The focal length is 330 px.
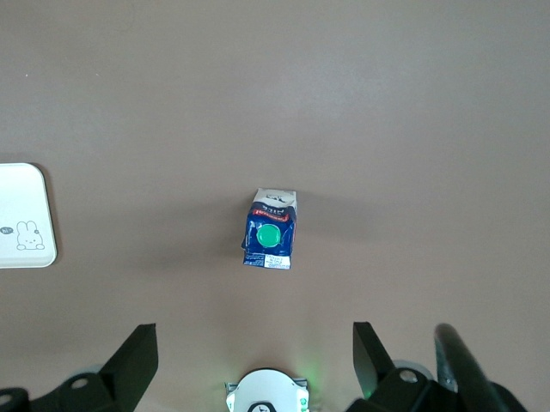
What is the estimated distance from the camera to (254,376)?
73.5cm

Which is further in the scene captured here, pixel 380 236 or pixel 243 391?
pixel 243 391

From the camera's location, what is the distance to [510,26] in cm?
58.3

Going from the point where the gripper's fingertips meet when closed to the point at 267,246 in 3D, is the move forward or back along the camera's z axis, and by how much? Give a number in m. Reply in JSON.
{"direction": "forward", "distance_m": 0.306}

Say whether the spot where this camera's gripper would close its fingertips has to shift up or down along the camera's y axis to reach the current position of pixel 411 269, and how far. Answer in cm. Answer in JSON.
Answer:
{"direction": "down", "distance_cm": 6.8}

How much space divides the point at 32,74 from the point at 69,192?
23.1cm

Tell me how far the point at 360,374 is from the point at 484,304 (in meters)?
0.711

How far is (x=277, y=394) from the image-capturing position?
27.40 inches

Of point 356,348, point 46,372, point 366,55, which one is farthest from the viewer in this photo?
point 46,372

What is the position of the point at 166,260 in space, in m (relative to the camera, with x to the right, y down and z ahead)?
(-0.233, 0.112, 0.697)

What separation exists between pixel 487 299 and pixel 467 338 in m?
0.098

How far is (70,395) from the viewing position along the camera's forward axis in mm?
98

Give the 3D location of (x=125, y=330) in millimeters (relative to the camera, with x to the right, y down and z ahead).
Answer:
(-337, 274, 737)

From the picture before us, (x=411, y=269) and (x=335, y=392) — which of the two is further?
(x=335, y=392)

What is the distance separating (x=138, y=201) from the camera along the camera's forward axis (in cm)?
67.1

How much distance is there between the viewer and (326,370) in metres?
0.745

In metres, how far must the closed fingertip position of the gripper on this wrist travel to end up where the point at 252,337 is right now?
0.614

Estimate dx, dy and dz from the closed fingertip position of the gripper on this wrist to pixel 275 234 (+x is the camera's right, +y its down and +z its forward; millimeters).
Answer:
(8, -21, 303)

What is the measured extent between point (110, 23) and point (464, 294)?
87.8 cm

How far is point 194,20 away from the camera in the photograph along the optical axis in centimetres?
59.7

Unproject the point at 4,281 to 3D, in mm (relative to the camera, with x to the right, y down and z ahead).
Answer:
(-593, 161, 717)

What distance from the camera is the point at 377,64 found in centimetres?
60.4

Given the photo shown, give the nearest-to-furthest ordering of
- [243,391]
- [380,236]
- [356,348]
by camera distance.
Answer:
1. [356,348]
2. [380,236]
3. [243,391]

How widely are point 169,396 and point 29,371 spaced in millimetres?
329

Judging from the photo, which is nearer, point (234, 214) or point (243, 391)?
point (234, 214)

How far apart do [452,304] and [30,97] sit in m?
0.947

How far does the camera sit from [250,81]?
2.024 feet
